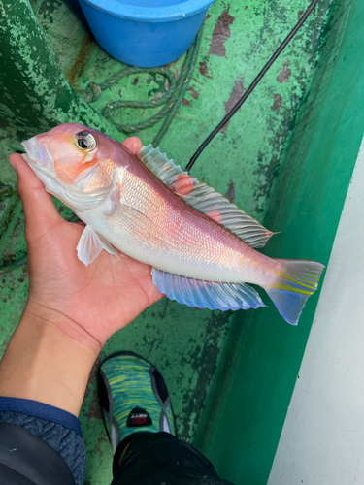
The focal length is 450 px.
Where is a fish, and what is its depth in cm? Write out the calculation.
Location: (165, 222)
Edges: (28, 141), (302, 304)
Span in pixels = √((302 − 28)² + (304 − 141)²) = 319 px
Real span ≈ 28.0 cm
Depth = focal length × real span ÷ span in pixels = 450 × 28.0 ÷ 319 = 39.5 cm
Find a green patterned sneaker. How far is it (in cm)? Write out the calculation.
Location: (133, 398)
Edges: (115, 354), (147, 431)
Span in pixels = √((147 − 115)² + (431 − 354)²) = 83 px
Real span ≈ 9.9 cm
Depth = focal length × real span ÷ span in pixels = 450 × 9.9 ÷ 83 = 53.7 cm
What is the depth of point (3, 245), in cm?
51.6
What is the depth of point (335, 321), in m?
0.384
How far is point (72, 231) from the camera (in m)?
0.388
